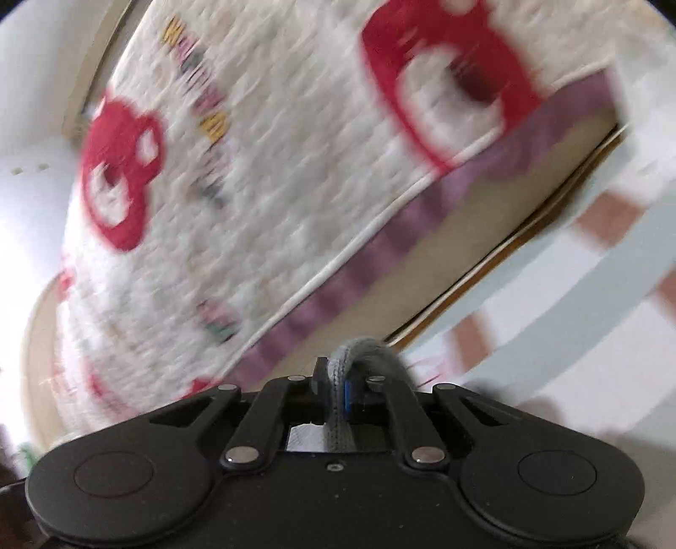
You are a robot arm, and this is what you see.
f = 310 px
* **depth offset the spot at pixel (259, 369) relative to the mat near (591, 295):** 11.3 inches
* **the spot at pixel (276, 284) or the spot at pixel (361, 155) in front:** the spot at pixel (361, 155)
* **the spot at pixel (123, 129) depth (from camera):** 12.5 inches
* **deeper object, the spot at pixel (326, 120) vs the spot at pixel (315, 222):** the spot at pixel (315, 222)
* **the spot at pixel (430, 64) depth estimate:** 8.4 inches
